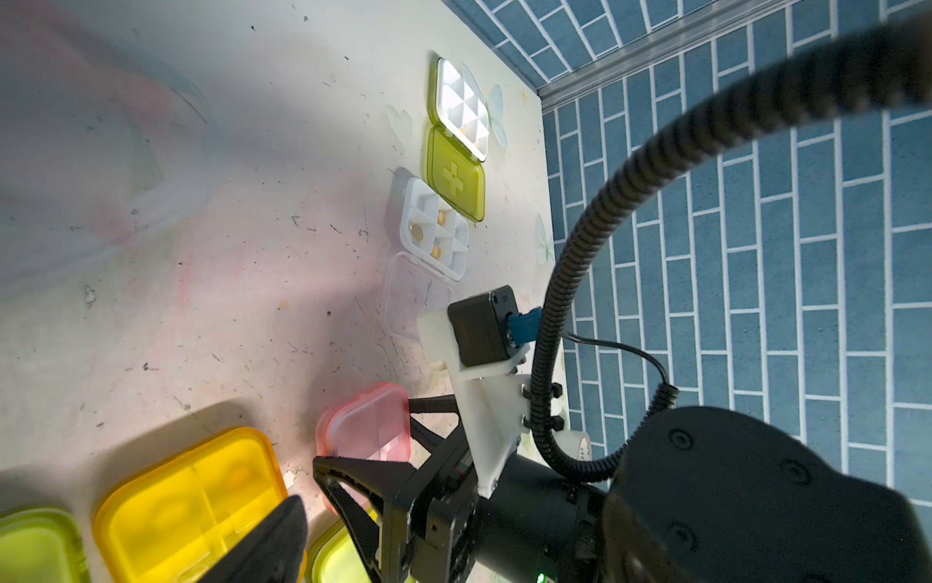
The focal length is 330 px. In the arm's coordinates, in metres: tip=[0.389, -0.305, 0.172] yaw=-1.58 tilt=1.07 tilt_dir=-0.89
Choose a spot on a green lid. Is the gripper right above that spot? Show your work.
Green lid: at (454, 173)
Going straight down, the gripper lands at: (242, 433)
Gap right in the image ≈ 0.189 m
Gap up in the image ≈ 0.222 m
Image right, in the arm's axes = (cos(yaw), sin(yaw)) = (cos(-1.58), sin(-1.58)) = (-0.009, -1.000)
Image up, in the arm's axes = (-sin(yaw), cos(yaw)) = (1.000, -0.009)
Move = gap right × image right + gap up × image up = 0.189 × (-0.009, -1.000) + 0.222 × (1.000, -0.009) = (0.220, -0.191) m
Target = tip + move = (0.389, -0.305) + (0.220, -0.191) = (0.609, -0.496) m
Distance to move = √(0.220² + (-0.191)²) = 0.291 m
Lined up (within 0.02 m)? 0.291 ≥ 0.02, so no
